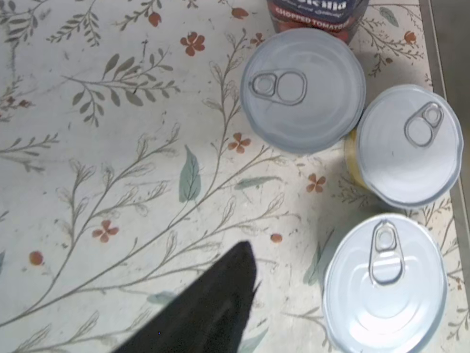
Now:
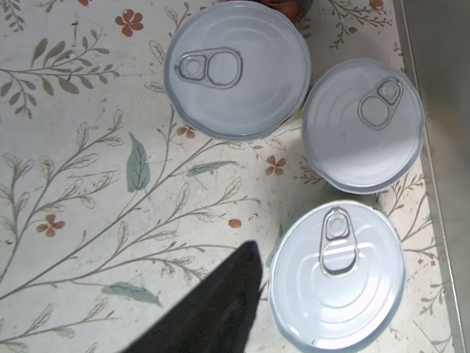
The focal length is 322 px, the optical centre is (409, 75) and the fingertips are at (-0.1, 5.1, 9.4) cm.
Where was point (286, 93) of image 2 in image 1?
[343, 113]
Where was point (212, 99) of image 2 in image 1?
[278, 114]
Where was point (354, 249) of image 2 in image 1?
[400, 261]
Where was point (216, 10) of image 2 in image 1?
[286, 35]
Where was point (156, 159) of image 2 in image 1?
[207, 171]
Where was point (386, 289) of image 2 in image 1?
[429, 302]
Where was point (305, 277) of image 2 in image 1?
[356, 287]
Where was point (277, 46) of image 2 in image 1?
[338, 70]
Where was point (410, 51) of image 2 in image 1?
[442, 82]
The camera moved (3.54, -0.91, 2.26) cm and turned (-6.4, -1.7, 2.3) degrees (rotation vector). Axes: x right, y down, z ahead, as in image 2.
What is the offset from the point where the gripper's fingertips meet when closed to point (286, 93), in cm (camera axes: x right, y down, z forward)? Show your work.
Match in image 1: (343, 113)
Lens distortion: small
With the camera's turn undone = (343, 113) rotated by (6.4, 1.7, -2.3) degrees = (354, 79)
Shift in x = 354 - 286 = 68 px
Pixels from centre = 354 - 409 = -55 px
Depth = (focal length × move right - pixels from centre × move ahead) / shift = (322 × 3.54 - (-55) × 2.26) / 68 = (1139.88 - (-124.3)) / 68 = 1264.18 / 68 = 18.6 cm
Right of the camera = (x - centre x) × depth / focal length = (286 - 409) × 18.6 / 322 = -7.1 cm
Down from the camera = (y - centre y) × depth / focal length = (93 - 75) × 18.6 / 322 = 1.0 cm
Offset = (right, down, depth) - fingertips = (-7.1, 1.0, 18.6) - (-0.1, 5.1, 9.4) = (-7.0, -4.1, 9.2) cm
Between the fingers? no
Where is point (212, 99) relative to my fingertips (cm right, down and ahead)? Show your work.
Match in image 1: (278, 114)
Lens distortion: small
With the camera's turn undone = (278, 114) rotated by (6.4, 1.7, -2.3) degrees = (291, 83)
Shift in x = 291 - 212 = 79 px
Pixels from centre = 291 - 409 = -118 px
Depth = (focal length × move right - pixels from centre × move ahead) / shift = (322 × 3.54 - (-118) × 2.26) / 79 = (1139.88 - (-266.68)) / 79 = 1406.56 / 79 = 17.8 cm
Right of the camera = (x - centre x) × depth / focal length = (212 - 409) × 17.8 / 322 = -10.9 cm
Down from the camera = (y - centre y) × depth / focal length = (99 - 75) × 17.8 / 322 = 1.3 cm
Offset = (right, down, depth) - fingertips = (-10.9, 1.3, 17.8) - (-0.1, 5.1, 9.4) = (-10.8, -3.8, 8.4) cm
Between the fingers? no
